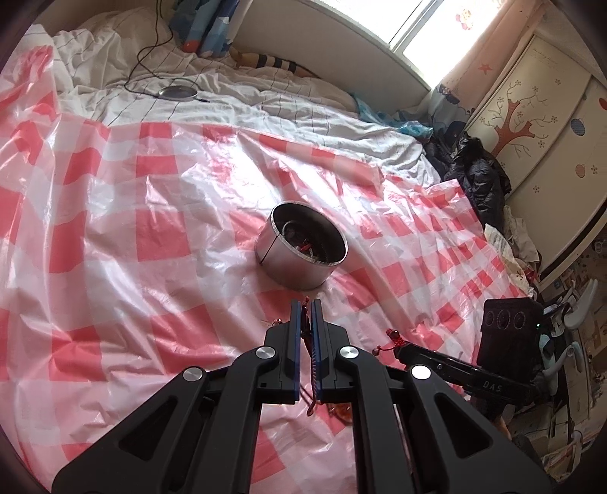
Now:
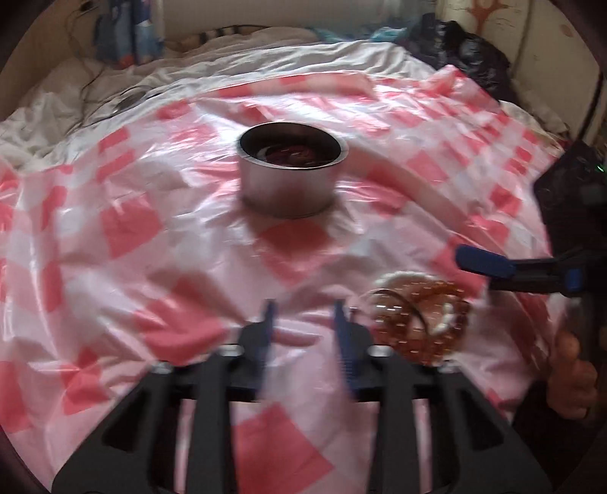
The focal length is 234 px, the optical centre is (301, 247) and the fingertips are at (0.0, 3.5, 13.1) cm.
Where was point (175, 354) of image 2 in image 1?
[180, 363]
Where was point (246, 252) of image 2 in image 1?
[253, 303]
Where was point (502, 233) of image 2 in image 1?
[435, 342]
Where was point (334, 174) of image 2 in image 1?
[331, 268]
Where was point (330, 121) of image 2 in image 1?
[339, 212]
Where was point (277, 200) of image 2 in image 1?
[283, 270]
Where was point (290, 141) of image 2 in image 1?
[307, 223]
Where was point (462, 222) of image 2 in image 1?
[407, 328]
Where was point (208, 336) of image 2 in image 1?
[212, 357]
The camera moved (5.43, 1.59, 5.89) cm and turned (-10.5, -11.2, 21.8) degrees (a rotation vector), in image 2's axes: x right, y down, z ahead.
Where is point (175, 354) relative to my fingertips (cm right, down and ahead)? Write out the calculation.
Match in image 1: (180, 363)
Lens distortion: too large to triangulate
Estimated depth ≈ 12.9 cm
Right of the camera ≈ -8.5 cm
Down from the camera ≈ 7.2 cm
Offset = (right, down, depth) - fingertips = (-8.5, 7.2, 12.9) - (0.0, 3.5, 13.1) = (-8.5, 3.7, -0.2) cm
If I closed now, would that point be between the fingertips? no
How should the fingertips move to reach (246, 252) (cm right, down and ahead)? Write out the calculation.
Match in image 1: (253, 303)
Lens distortion: small
Corrected for the turn = (253, 303) rotated by (10.5, 11.2, -21.8) degrees = (314, 264)
Shift in x = 314 - 246 = 68 px
Pixels from centre = 314 - 301 = 13 px
Depth = (focal length × move right - pixels from centre × move ahead) / shift = (234 × 5.43 - 13 × 5.89) / 68 = (1270.62 - 76.57) / 68 = 1194.05 / 68 = 17.6 cm
Right of the camera = (x - centre x) × depth / focal length = (246 - 301) × 17.6 / 234 = -4.1 cm
Down from the camera = (y - centre y) × depth / focal length = (252 - 247) × 17.6 / 234 = 0.4 cm
Offset = (right, down, depth) - fingertips = (-4.1, 0.4, 17.6) - (0.0, 3.5, 13.1) = (-4.1, -3.1, 4.5) cm
If I closed now, would that point be between the fingertips? no
